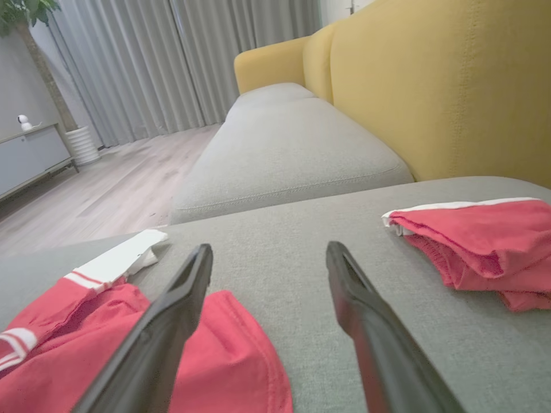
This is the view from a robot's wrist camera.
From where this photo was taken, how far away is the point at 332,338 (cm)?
20.9

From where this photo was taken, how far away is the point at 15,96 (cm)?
254.7

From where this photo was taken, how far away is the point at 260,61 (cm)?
255.4

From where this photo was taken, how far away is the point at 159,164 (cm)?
240.1

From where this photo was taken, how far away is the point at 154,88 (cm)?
346.9

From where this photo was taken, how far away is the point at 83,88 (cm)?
342.1

